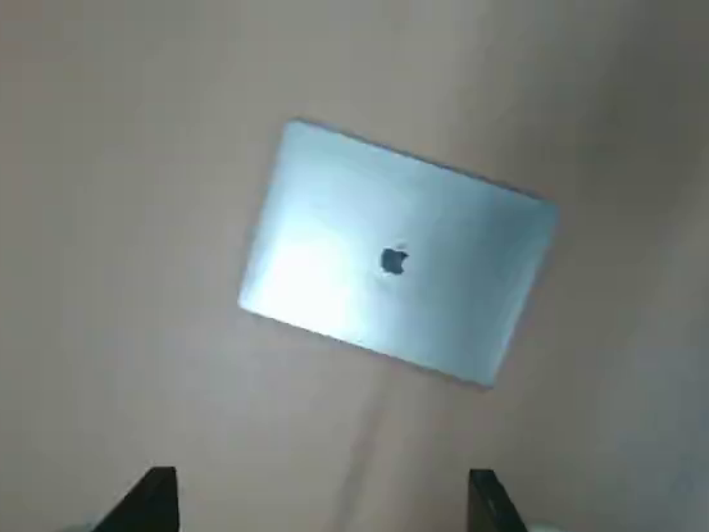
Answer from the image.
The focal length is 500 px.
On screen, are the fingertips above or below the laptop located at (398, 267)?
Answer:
below
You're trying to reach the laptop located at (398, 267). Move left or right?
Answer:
right
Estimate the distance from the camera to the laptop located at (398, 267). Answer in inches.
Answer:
21.7 inches
